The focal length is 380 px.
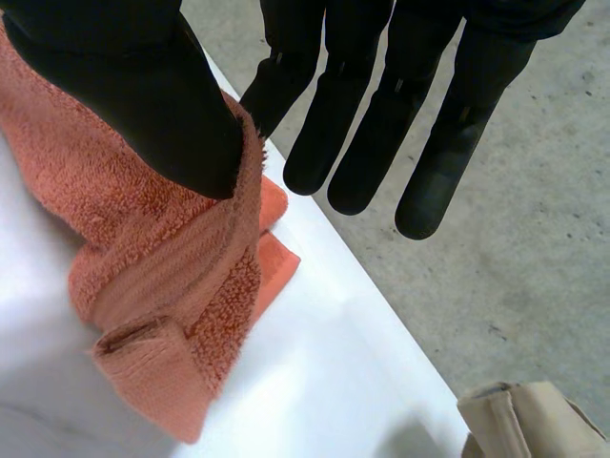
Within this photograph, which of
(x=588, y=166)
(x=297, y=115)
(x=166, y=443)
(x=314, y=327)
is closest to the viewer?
(x=166, y=443)

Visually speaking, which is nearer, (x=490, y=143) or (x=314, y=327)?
(x=314, y=327)

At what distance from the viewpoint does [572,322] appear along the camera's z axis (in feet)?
1.65

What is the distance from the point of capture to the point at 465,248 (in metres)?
0.56

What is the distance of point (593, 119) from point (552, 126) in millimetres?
44

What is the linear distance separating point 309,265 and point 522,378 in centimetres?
35.7

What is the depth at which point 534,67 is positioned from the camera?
0.51 meters

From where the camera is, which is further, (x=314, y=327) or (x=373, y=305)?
(x=373, y=305)

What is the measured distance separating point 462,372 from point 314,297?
1.014 feet

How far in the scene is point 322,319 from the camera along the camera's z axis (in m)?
0.40

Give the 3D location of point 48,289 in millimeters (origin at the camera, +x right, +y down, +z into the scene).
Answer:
(-133, 33, 195)

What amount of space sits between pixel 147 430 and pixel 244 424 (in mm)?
71

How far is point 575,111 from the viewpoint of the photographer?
491mm

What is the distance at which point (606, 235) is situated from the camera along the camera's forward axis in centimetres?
48.2

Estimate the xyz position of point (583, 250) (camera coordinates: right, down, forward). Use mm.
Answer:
(375, 33, 494)

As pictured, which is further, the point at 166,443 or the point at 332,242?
the point at 332,242

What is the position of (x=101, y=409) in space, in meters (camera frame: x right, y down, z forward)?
(-0.094, 0.087, 0.175)

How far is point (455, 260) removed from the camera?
1.850 feet

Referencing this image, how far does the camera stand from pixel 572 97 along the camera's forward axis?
0.49 meters

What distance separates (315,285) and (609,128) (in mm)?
425

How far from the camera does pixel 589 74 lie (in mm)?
483

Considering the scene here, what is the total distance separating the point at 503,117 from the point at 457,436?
1.401 feet

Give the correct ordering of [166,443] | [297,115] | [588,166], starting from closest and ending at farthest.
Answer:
1. [166,443]
2. [588,166]
3. [297,115]
